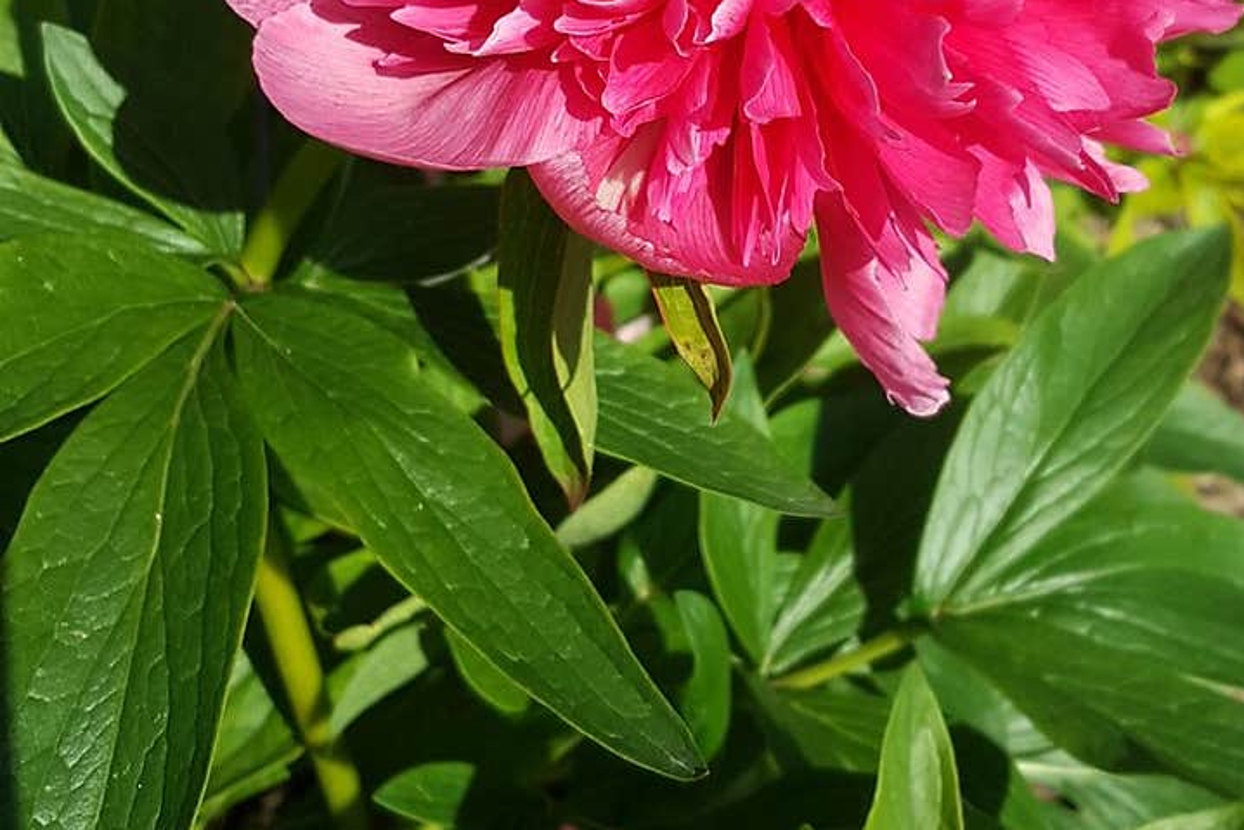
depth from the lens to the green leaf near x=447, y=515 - 45 centimeters
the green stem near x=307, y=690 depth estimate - 54 centimeters
